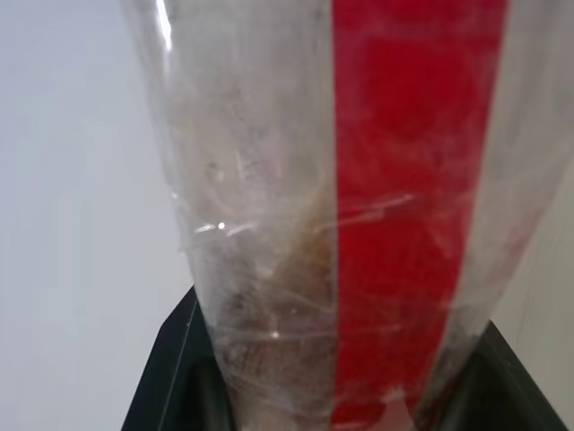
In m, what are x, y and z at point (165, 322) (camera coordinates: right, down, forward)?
(-0.023, 0.020, 0.069)

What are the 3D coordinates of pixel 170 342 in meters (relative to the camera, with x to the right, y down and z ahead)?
(-0.021, 0.023, 0.065)

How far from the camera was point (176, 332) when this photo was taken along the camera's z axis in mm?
66

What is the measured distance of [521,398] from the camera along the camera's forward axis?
62 mm

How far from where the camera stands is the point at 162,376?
0.061m

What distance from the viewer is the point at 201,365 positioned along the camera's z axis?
0.210 feet

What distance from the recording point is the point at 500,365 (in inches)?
2.60

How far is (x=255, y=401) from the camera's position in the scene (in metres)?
0.067

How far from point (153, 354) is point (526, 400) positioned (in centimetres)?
6.6

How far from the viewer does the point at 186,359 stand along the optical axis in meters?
0.064

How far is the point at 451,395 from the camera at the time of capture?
0.233 ft

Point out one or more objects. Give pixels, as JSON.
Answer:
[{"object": "little brownish drink", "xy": [278, 269]}]
